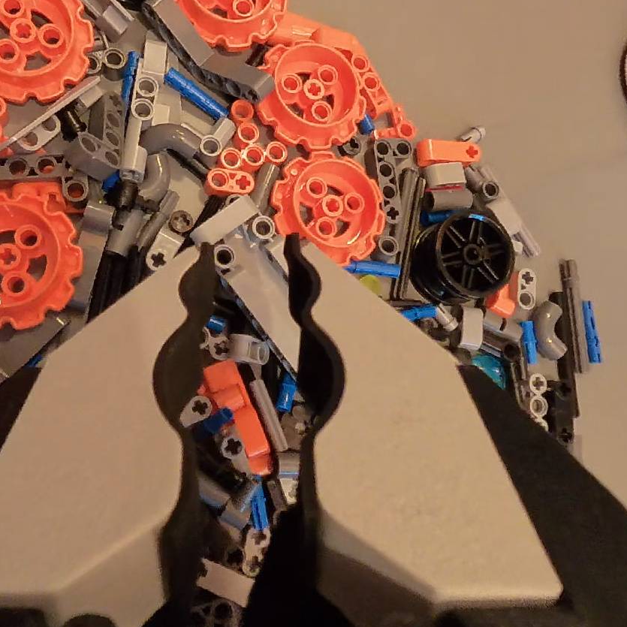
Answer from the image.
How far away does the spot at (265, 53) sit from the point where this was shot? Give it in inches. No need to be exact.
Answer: around 8 in
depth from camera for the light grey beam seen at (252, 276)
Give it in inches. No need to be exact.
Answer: around 7 in
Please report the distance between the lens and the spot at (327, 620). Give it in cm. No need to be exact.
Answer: around 18 cm
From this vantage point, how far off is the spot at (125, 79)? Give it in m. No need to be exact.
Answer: around 0.19 m
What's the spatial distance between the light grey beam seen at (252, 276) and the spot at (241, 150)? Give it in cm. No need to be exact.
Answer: around 4 cm
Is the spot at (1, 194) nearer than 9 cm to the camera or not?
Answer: nope
